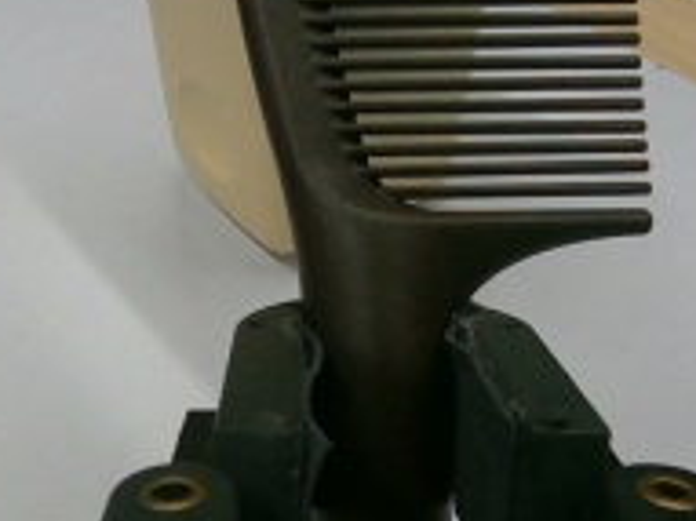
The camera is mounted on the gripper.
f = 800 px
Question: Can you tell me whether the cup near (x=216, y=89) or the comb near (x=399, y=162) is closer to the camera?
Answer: The comb is closer to the camera.

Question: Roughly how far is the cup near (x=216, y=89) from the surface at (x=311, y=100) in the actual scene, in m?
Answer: Close to 0.14 m.

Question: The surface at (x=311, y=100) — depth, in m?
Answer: 0.10 m from the camera.

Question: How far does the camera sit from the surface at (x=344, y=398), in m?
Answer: Roughly 0.10 m from the viewpoint.

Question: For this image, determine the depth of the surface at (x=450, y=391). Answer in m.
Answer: Its depth is about 0.10 m.

